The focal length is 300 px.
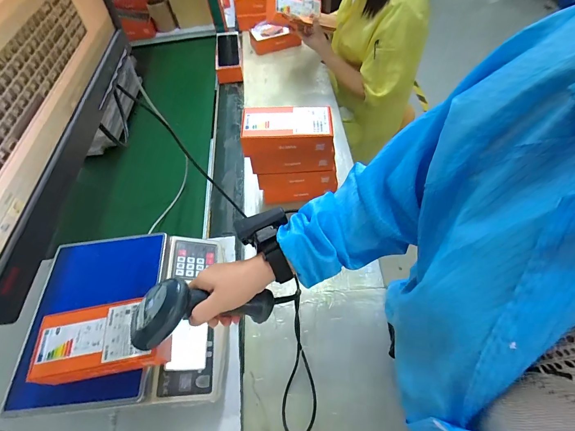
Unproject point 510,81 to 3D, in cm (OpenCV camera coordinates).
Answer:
(15.1, -9.1, 20.6)

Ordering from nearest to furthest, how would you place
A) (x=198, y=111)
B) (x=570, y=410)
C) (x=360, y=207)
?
(x=570, y=410)
(x=360, y=207)
(x=198, y=111)

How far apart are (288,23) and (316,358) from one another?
96.0 cm

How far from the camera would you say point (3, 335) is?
62.9cm

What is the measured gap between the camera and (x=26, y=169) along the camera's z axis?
0.742 feet

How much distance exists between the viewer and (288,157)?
637mm

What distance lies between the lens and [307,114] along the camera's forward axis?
61.6cm

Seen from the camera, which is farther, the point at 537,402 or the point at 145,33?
the point at 145,33

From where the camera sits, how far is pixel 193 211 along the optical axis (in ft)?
2.951

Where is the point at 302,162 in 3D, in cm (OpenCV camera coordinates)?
(3.3, -11.4, 65.7)

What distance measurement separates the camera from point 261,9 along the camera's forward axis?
1.268m

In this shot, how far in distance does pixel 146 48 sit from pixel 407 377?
1.403 meters

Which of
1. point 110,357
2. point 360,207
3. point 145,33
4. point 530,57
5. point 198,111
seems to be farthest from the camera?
point 145,33

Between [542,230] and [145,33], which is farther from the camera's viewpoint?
[145,33]

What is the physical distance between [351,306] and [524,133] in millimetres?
491

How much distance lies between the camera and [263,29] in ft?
3.744

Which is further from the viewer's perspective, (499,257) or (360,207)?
(360,207)

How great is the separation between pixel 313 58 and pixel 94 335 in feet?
3.458

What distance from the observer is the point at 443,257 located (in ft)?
0.838

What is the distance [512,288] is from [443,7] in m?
1.005

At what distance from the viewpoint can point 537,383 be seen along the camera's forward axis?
0.195m

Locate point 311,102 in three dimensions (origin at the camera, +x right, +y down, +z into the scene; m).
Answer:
(0.086, -0.397, 1.072)

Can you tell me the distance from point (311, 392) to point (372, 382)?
4.26 inches
